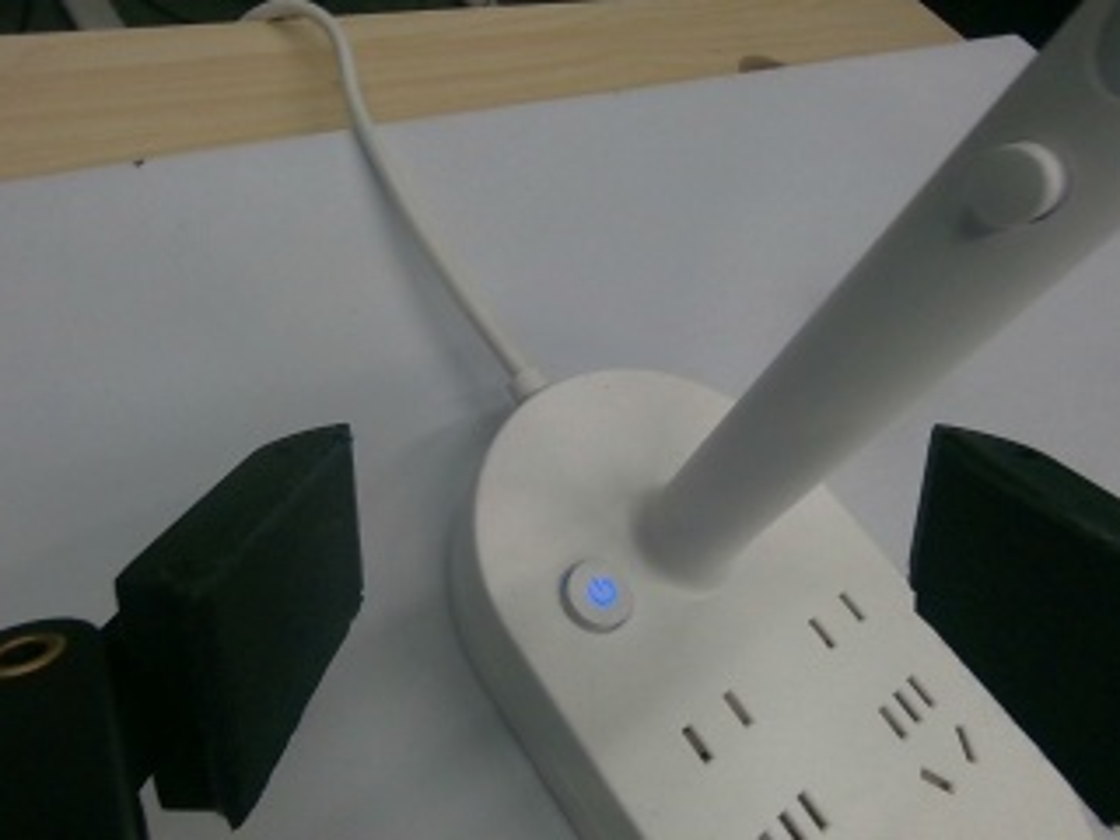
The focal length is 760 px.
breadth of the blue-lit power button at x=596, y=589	1.5 cm
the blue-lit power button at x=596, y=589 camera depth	16.3 cm
